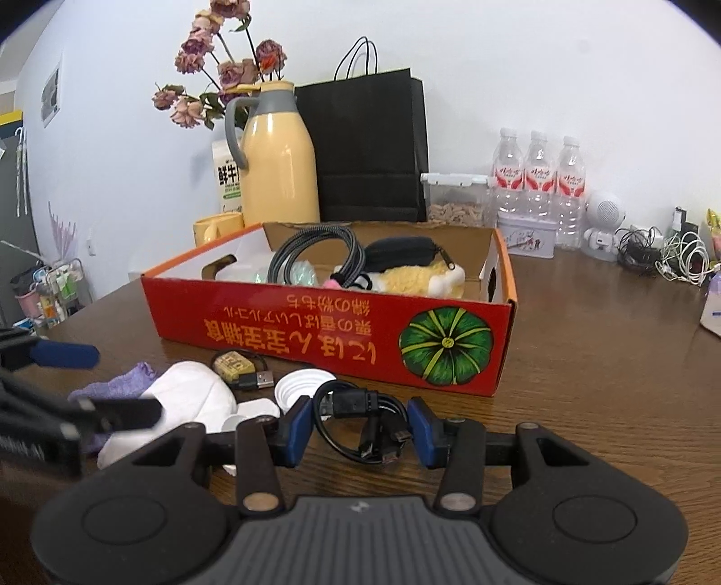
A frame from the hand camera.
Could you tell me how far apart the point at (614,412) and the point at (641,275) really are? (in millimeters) Approximately 437 millimeters
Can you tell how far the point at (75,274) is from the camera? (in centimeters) Approximately 131.4 centimeters
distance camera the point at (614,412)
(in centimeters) Approximately 18.3 centimeters
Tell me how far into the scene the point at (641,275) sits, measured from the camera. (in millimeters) Approximately 439 millimeters
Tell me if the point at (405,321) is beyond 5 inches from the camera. Yes
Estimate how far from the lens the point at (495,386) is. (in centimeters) Approximately 20.9 centimeters
